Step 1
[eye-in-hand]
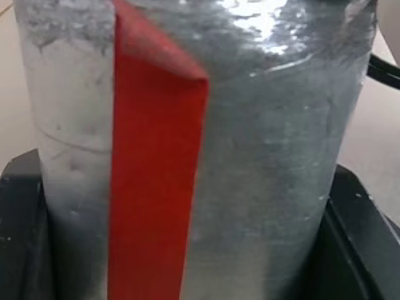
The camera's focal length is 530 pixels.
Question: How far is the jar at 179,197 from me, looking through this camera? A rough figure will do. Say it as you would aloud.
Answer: Six centimetres.

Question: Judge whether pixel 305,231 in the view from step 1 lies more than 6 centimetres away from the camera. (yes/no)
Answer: Yes.

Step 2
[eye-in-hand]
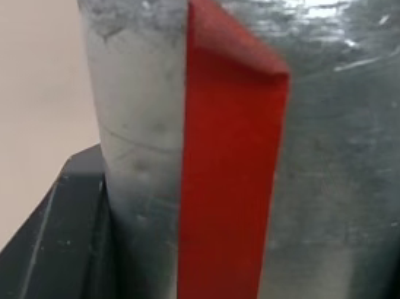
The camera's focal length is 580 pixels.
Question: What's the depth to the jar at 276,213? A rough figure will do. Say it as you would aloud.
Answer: Six centimetres.

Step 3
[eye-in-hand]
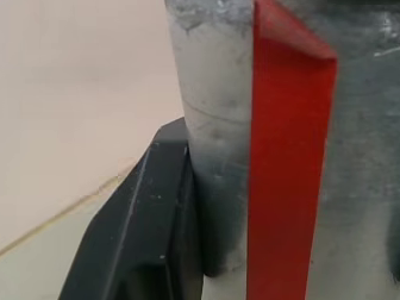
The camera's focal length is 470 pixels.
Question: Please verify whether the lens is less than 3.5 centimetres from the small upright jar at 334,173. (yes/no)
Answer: No.

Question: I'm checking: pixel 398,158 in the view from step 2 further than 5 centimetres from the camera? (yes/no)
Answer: Yes.

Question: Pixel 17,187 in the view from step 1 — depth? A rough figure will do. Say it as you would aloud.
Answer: Seven centimetres.

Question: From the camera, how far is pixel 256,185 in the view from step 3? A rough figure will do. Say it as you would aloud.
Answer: Six centimetres.

